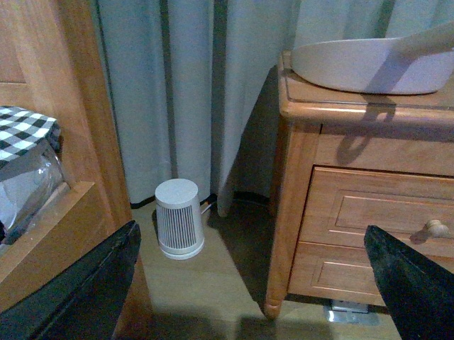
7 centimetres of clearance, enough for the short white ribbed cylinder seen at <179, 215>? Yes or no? no
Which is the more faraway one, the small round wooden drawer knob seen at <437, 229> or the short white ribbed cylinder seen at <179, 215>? the short white ribbed cylinder
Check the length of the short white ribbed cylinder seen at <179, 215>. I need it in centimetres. 22.8 centimetres
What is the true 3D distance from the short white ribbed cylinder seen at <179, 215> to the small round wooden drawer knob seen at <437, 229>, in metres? 0.532 metres
